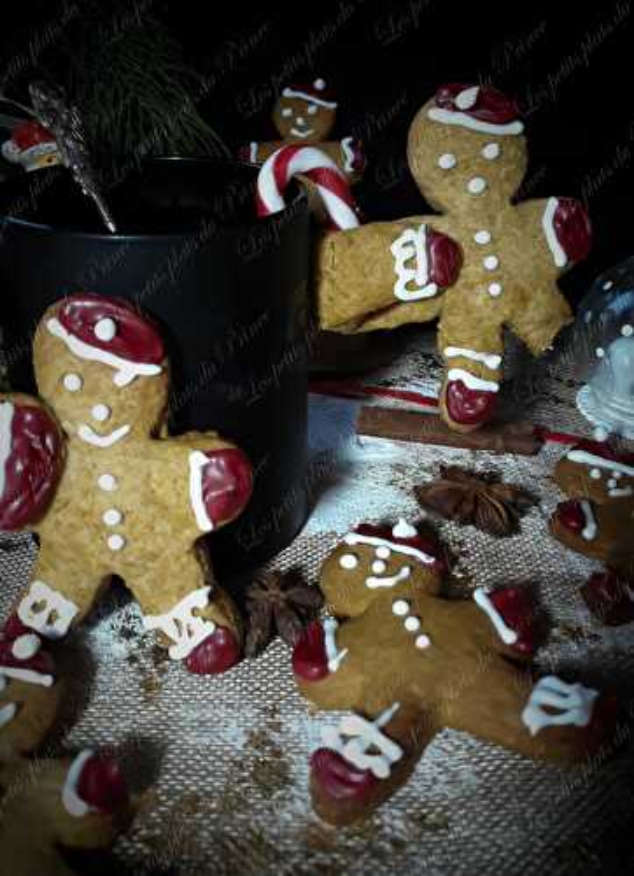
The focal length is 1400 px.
Query: How wide does the hand have to open to take the candy cane shaped cookie at pixel <314, 174>? Give it in centimeters. Digits only.
Result: 2.7
Query: Edge to edge, how wide is the gingerbread cookie head at pixel <102, 370>? Give it in centimeters. Digits only.
Result: 3.6
Query: What's the real length of the red icing santa hat at pixel <109, 335>, longest dimension? Give it in centimeters. Digits only.
Result: 2.7
Query: What is the real-world size of the star anise at pixel <475, 500> at its longest? Give it in centimeters. Digits only.
Result: 3.2
Query: Is the breadth of the gingerbread man cookie at pixel <459, 249> smaller than 10cm? (yes/no)
Result: yes
Query: Figure out whether the star anise at pixel <475, 500> or the red icing santa hat at pixel <109, 335> is nearer the camera.
Result: red icing santa hat
Query: Guess how far the gingerbread cookie head at pixel <102, 370> is from the lens. Give it in centimeters. Digits only.
Result: 32.0
